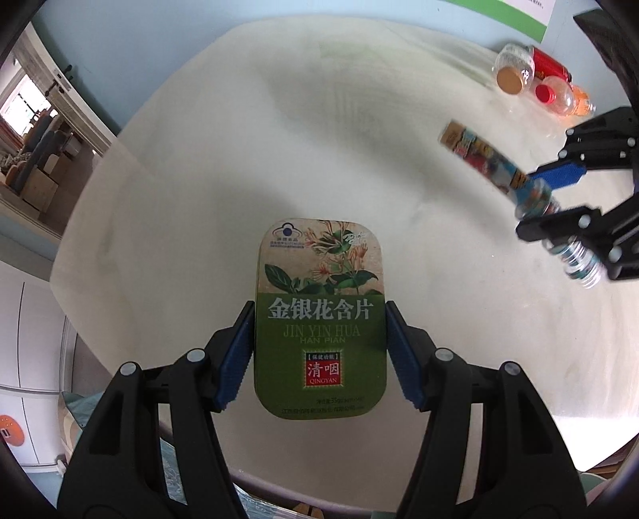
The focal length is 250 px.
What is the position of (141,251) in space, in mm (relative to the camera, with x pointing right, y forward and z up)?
(-157, 175, 2)

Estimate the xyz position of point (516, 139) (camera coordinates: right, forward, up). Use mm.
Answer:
(203, 176, 118)

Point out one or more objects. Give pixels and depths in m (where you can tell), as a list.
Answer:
- gold cap [512, 72]
- tin [321, 319]: 0.102 m
- red cap [544, 93]

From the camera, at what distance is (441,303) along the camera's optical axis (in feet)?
0.46

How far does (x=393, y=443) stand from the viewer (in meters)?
0.11

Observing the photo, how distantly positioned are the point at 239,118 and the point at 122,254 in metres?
0.17

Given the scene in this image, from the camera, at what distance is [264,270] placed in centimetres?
10.8

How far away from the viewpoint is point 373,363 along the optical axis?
9.7 cm

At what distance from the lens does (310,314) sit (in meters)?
0.10

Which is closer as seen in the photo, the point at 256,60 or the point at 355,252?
the point at 355,252

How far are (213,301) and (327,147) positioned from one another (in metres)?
0.14

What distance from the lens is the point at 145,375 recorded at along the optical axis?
6.5cm

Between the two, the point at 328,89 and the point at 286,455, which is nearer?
the point at 286,455

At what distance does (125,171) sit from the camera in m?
0.21

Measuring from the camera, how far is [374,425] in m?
0.12

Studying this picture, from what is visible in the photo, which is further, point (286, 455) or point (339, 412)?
point (286, 455)

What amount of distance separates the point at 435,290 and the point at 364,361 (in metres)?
0.07

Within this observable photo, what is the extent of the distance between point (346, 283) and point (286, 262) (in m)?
0.03
